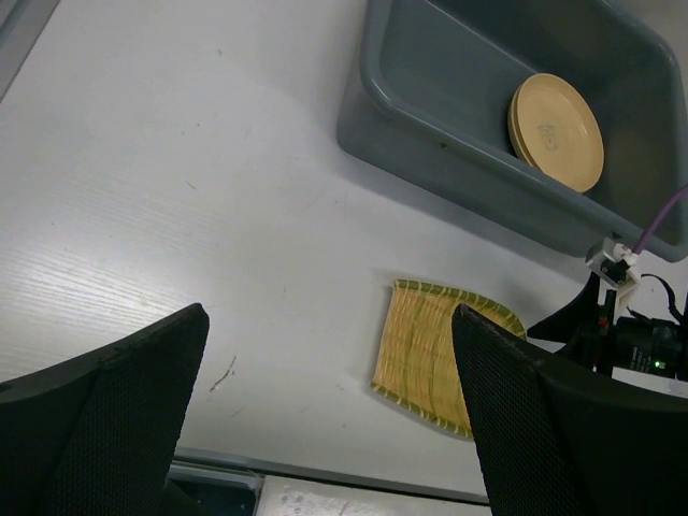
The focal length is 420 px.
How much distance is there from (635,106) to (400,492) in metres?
0.687

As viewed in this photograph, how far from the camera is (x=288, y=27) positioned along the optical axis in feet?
1.731

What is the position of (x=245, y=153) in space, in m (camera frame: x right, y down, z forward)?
(-0.109, -0.120, 0.467)

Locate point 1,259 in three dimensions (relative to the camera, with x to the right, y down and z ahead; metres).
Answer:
(-0.288, -0.002, 0.351)

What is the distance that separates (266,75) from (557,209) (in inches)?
15.08

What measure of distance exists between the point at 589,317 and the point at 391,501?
0.311 meters

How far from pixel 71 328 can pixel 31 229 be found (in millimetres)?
94

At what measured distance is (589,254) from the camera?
44.2 cm

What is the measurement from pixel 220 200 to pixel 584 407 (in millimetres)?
422

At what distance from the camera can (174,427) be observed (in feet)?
0.394

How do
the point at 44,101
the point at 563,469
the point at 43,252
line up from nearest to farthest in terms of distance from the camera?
the point at 563,469, the point at 43,252, the point at 44,101

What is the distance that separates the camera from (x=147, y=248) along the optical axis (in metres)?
0.402

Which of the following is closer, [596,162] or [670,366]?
[670,366]

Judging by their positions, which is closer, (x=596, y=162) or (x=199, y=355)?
(x=199, y=355)

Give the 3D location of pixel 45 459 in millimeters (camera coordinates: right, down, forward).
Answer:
(-49, 32, 68)

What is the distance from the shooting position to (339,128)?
0.508 m

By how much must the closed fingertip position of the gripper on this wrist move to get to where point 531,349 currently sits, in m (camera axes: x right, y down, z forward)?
(0.050, 0.004, -0.052)

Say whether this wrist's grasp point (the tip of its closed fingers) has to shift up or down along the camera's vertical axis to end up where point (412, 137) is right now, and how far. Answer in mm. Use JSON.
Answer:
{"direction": "up", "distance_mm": 146}

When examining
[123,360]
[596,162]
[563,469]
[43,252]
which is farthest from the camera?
[596,162]

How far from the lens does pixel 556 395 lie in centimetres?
7.5

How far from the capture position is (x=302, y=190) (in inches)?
19.15

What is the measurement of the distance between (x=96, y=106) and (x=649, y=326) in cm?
59.8

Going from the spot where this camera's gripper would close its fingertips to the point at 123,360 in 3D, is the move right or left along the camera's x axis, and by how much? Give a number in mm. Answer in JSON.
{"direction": "left", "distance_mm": 43}

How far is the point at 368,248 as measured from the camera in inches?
19.95

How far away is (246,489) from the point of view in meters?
0.390

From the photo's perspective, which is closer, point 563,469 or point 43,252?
point 563,469

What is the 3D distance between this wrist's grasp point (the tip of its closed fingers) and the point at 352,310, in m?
0.333
